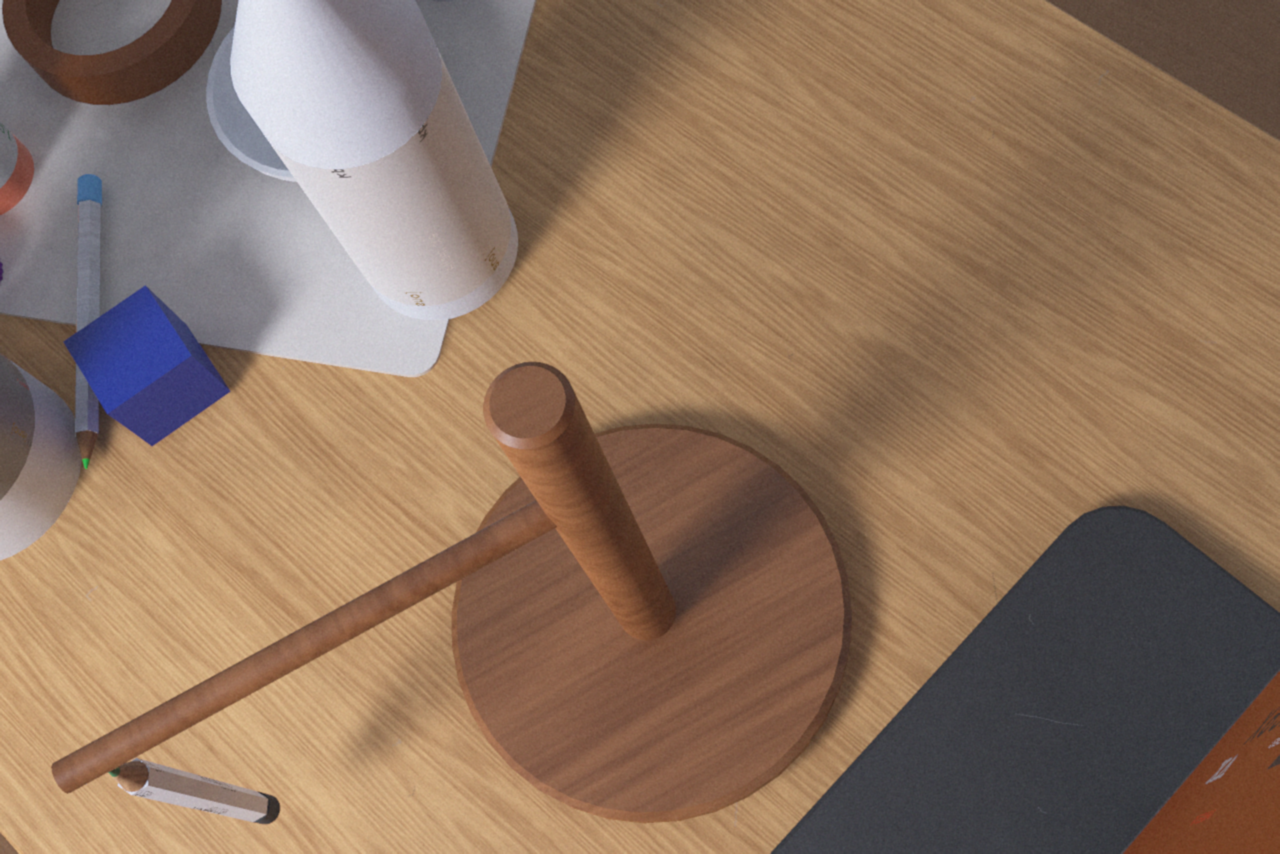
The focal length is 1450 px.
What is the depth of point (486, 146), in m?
0.66
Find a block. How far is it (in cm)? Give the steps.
Position in the image: (146, 366)
Edges: (107, 311), (184, 423)
Apparent size = √((184 - 107)² + (423 - 311)²) = 136 px
Actual size ≈ 5.7 cm
Distance = focal length × actual size / apparent size = 1450 × 5.7 / 136 = 60.8 cm
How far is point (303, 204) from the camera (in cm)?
66.3
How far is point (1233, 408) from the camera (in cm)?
57.7
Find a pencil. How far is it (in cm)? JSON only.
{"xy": [195, 791], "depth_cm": 46.9}
